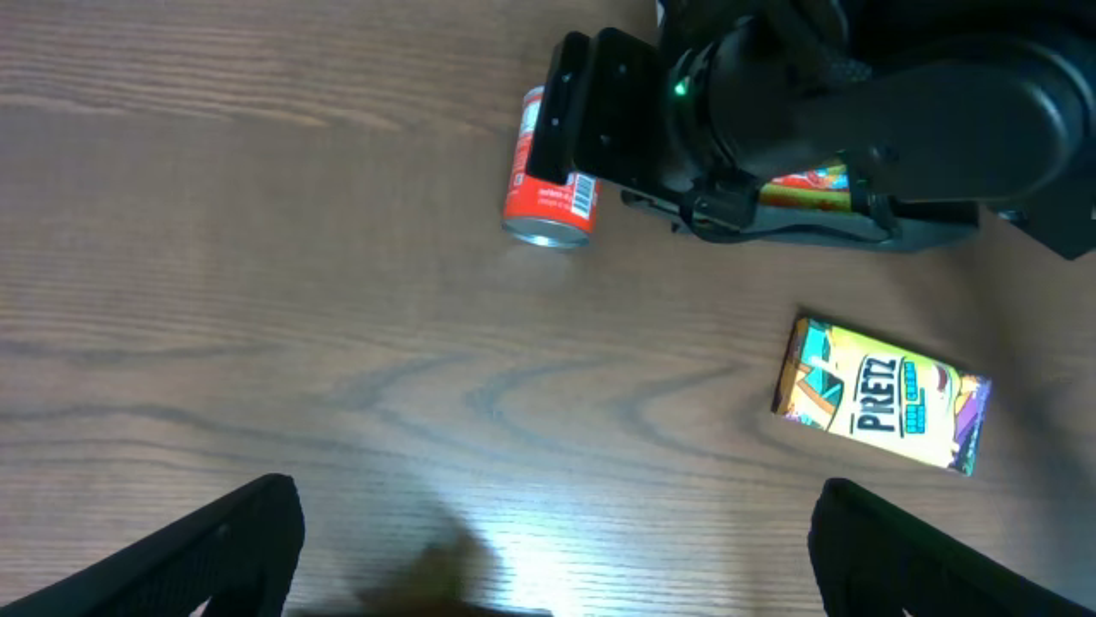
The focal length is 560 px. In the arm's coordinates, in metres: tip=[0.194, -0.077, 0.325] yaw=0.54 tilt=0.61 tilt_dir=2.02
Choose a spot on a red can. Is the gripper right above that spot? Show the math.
Red can: pixel (550, 211)
Going straight down, the gripper lands at: (521, 418)
Offset right in the image ≈ 0.016 m
Offset up in the image ≈ 0.143 m
Image right, in the arm's axes = (cos(yaw), sin(yaw)) = (cos(0.54), sin(0.54)) = (0.858, 0.514)
Image up, in the arm's axes = (-sin(yaw), cos(yaw)) = (-0.514, 0.858)
Move = offset right · image right + offset up · image up = 0.016 · (0.858, 0.514) + 0.143 · (-0.514, 0.858) = (-0.060, 0.131) m
Target = tip + move = (0.194, -0.077) + (-0.060, 0.131) = (0.134, 0.054) m
Length of the move = √((-0.060)² + 0.131²) = 0.144 m
Lined up (within 0.02 m)? 0.144 ≥ 0.02, so no
